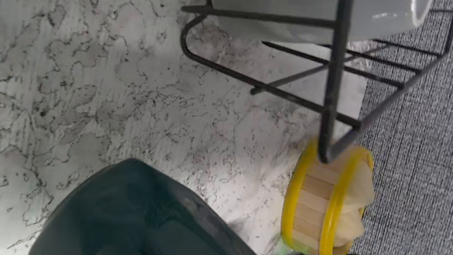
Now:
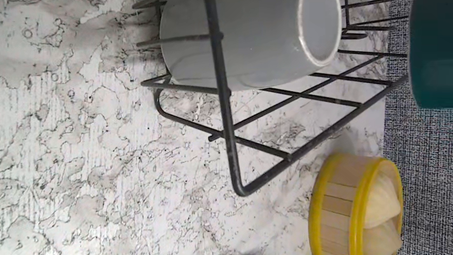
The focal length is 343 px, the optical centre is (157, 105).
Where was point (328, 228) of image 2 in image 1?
[304, 208]
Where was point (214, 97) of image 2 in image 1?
[235, 51]
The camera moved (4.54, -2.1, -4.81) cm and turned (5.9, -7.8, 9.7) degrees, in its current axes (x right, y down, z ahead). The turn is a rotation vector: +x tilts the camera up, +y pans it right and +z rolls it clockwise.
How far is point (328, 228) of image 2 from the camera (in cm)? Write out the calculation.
Same point in image 1: (304, 208)
Lens distortion: small, but non-square pixels can throw off triangulation
Depth by eye ~ 44.5 cm
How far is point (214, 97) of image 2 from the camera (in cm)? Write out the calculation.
Same point in image 1: (235, 51)
Lens distortion: small
With the camera's turn undone = (235, 51) rotated by (-5.9, 7.8, -9.7) degrees = (277, 69)
Disparity in x = 277 - 214 = 63 px
Pixels from centre = 277 - 157 = 120 px
Depth = (focal length * move right - pixels from centre * move ahead) / disparity = (343 * 4.54 - 120 * (-4.81)) / 63 = (1557.22 - (-577.2)) / 63 = 2134.42 / 63 = 33.9 cm
